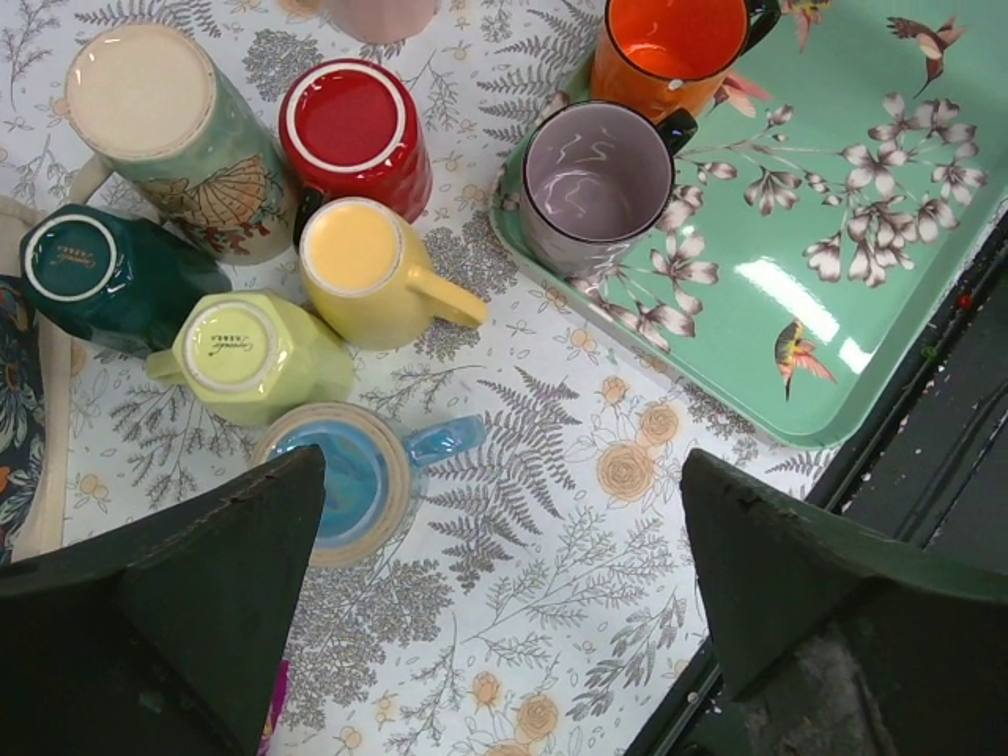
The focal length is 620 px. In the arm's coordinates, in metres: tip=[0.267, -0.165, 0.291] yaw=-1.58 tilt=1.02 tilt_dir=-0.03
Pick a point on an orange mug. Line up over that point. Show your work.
Orange mug: pixel (667, 54)
Where the gripper would land: (486, 472)
Error right in the image ≈ 0.124 m
Error up in the image ≈ 0.299 m
Image right, in the arm's axes = (cos(yaw), sin(yaw)) = (cos(-1.58), sin(-1.58)) = (-0.009, -1.000)
Image up, in the arm's axes = (-sin(yaw), cos(yaw)) = (1.000, -0.009)
Move = error right · image right + error up · image up = 0.124 · (-0.009, -1.000) + 0.299 · (1.000, -0.009) = (0.298, -0.127) m
New position = tip + move = (0.267, -0.165) + (0.298, -0.127) = (0.565, -0.292) m
Length of the move = √(0.298² + (-0.127)²) = 0.324 m
Already lined up (within 0.02 m)? 0.324 ≥ 0.02, so no
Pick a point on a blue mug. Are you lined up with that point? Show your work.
Blue mug: pixel (375, 457)
Where the gripper would land: (486, 472)
Error right in the image ≈ -0.057 m
Error up in the image ≈ 0.005 m
Image right, in the arm's axes = (cos(yaw), sin(yaw)) = (cos(-1.58), sin(-1.58)) = (-0.009, -1.000)
Image up, in the arm's axes = (-sin(yaw), cos(yaw)) = (1.000, -0.009)
Move = error right · image right + error up · image up = -0.057 · (-0.009, -1.000) + 0.005 · (1.000, -0.009) = (0.006, 0.057) m
New position = tip + move = (0.267, -0.165) + (0.006, 0.057) = (0.273, -0.108) m
Length of the move = √(0.006² + 0.057²) = 0.057 m
Lined up (within 0.02 m)? 0.057 ≥ 0.02, so no
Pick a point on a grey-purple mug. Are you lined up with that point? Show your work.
Grey-purple mug: pixel (596, 164)
Where the gripper would land: (486, 472)
Error right in the image ≈ 0.071 m
Error up in the image ≈ 0.210 m
Image right, in the arm's axes = (cos(yaw), sin(yaw)) = (cos(-1.58), sin(-1.58)) = (-0.009, -1.000)
Image up, in the arm's axes = (-sin(yaw), cos(yaw)) = (1.000, -0.009)
Move = error right · image right + error up · image up = 0.071 · (-0.009, -1.000) + 0.210 · (1.000, -0.009) = (0.209, -0.073) m
New position = tip + move = (0.267, -0.165) + (0.209, -0.073) = (0.476, -0.238) m
Length of the move = √(0.209² + (-0.073)²) = 0.221 m
Lined up (within 0.02 m)? 0.221 ≥ 0.02, so no
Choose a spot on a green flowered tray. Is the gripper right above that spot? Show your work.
Green flowered tray: pixel (838, 192)
Where the gripper would land: (486, 472)
Error right in the image ≈ 0.258 m
Error up in the image ≈ 0.208 m
Image right, in the arm's axes = (cos(yaw), sin(yaw)) = (cos(-1.58), sin(-1.58)) = (-0.009, -1.000)
Image up, in the arm's axes = (-sin(yaw), cos(yaw)) = (1.000, -0.009)
Move = error right · image right + error up · image up = 0.258 · (-0.009, -1.000) + 0.208 · (1.000, -0.009) = (0.206, -0.260) m
New position = tip + move = (0.267, -0.165) + (0.206, -0.260) = (0.473, -0.425) m
Length of the move = √(0.206² + (-0.260)²) = 0.332 m
Lined up (within 0.02 m)? 0.332 ≥ 0.02, so no
